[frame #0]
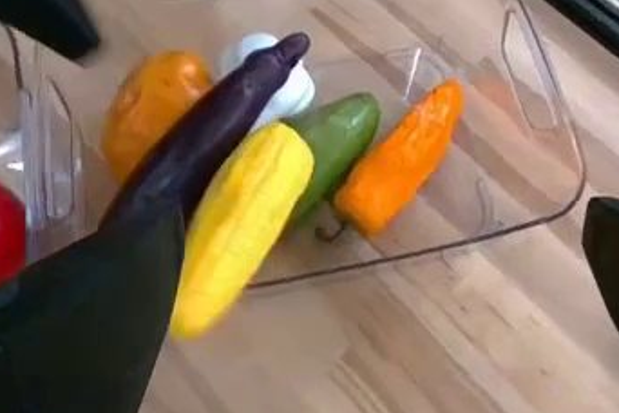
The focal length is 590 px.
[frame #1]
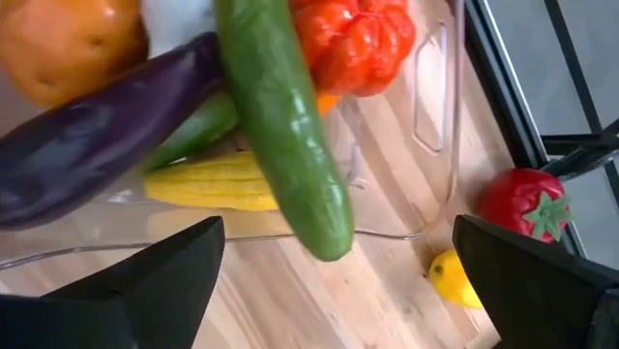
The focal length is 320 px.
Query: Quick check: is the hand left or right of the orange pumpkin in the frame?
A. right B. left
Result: A
